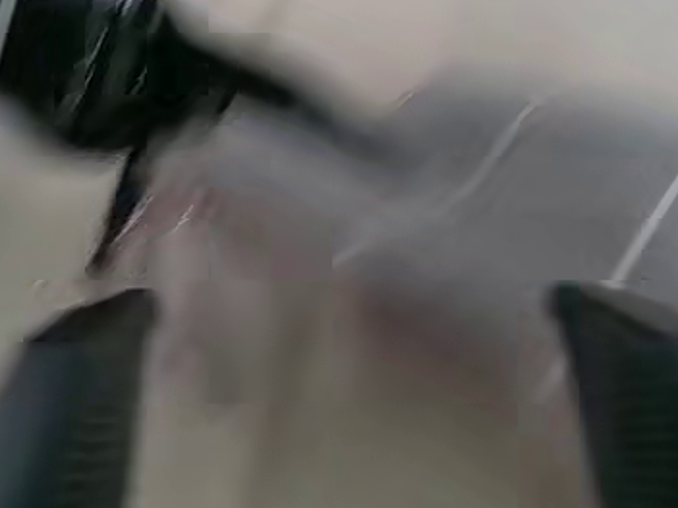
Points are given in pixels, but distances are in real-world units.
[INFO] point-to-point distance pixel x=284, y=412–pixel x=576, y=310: 10.3 centimetres
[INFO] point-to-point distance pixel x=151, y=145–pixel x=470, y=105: 10.5 centimetres
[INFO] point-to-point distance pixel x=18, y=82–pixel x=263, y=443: 10.4 centimetres
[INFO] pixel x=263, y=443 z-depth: 18.3 centimetres
